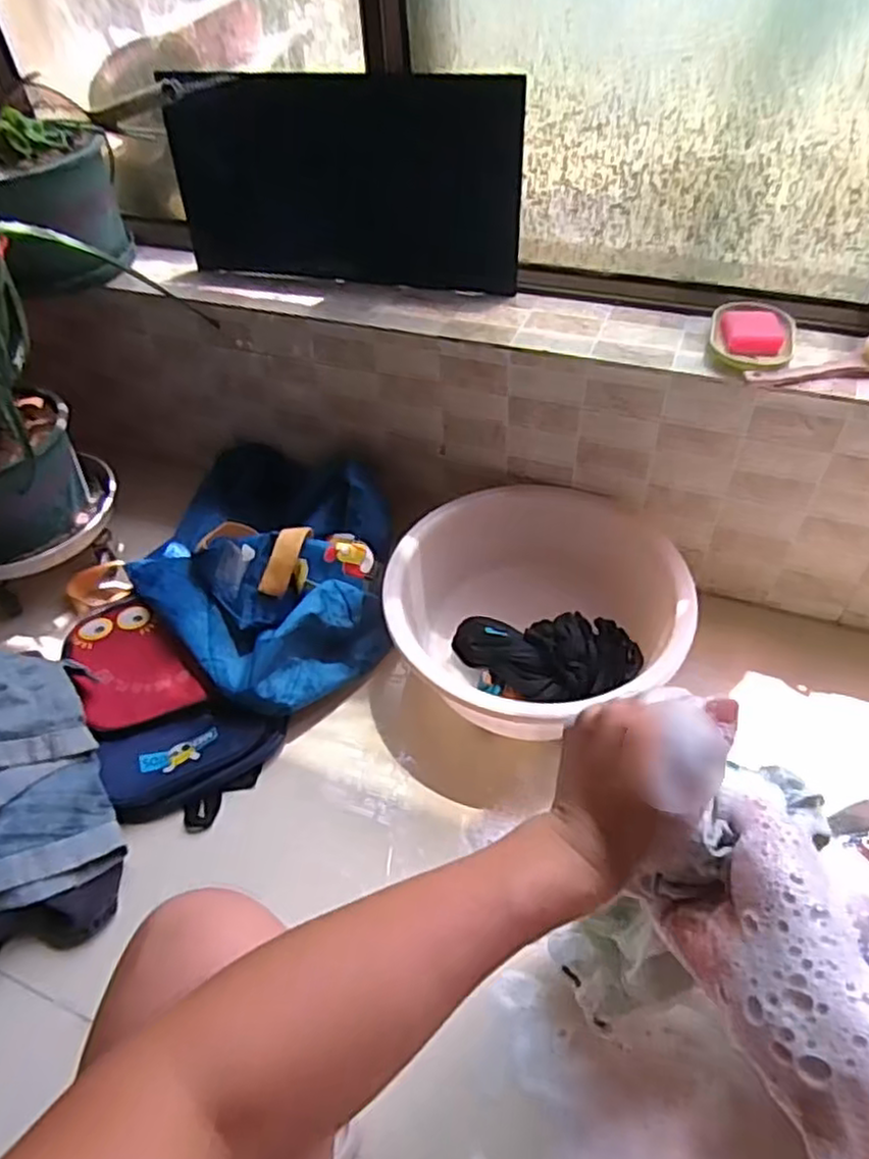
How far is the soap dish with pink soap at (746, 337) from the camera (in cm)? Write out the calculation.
Endpoints: (708, 337), (794, 337)
Real span ≈ 10.5 cm
Span in the image = 794 − 708 = 86 px
Focal length ≈ 720 px
Distance = focal length × real span / span in the image = 720 × 10.5 / 86 = 87.9 cm
